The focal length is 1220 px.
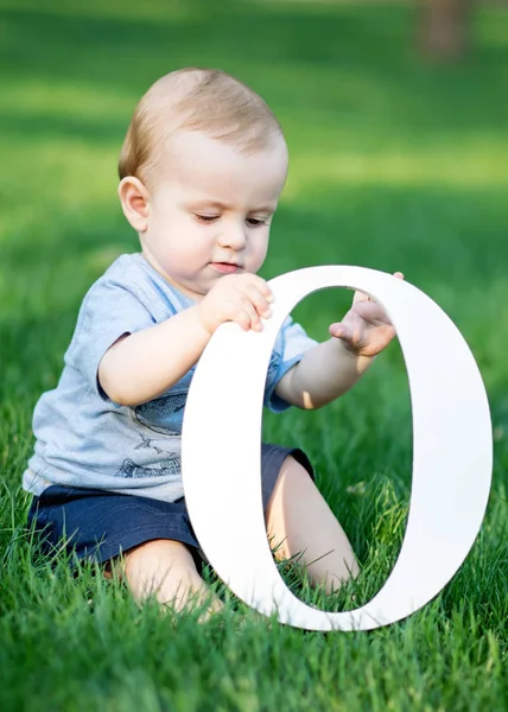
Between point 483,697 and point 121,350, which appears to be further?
point 121,350

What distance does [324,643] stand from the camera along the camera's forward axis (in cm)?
209

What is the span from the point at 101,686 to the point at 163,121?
3.74 feet

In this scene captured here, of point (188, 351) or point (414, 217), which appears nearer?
point (188, 351)

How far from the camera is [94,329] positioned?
7.88ft

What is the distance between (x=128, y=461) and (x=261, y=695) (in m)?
0.79

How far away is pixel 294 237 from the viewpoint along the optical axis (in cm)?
692

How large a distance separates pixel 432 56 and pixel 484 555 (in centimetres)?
1715

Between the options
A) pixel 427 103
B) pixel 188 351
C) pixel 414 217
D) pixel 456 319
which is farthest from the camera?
pixel 427 103

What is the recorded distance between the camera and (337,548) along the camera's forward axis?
2.51 m

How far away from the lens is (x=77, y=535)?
2.42 m

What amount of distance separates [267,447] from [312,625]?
621mm

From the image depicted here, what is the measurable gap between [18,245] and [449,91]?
1164cm

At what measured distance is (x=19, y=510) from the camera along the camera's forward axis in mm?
2559

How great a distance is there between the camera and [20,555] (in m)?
2.35

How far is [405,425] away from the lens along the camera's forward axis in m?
3.85

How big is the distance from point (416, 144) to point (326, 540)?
31.7 ft

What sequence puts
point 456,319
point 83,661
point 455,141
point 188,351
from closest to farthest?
point 83,661 < point 188,351 < point 456,319 < point 455,141

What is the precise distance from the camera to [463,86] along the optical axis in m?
16.9

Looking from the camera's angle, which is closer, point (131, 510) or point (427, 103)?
point (131, 510)

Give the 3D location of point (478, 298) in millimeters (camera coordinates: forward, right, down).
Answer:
(5527, 1020, -261)

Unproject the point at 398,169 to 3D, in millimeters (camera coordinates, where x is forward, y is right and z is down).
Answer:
(9961, 1178, -1527)

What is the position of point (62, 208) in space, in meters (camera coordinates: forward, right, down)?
(7.07, -1.11, -0.86)
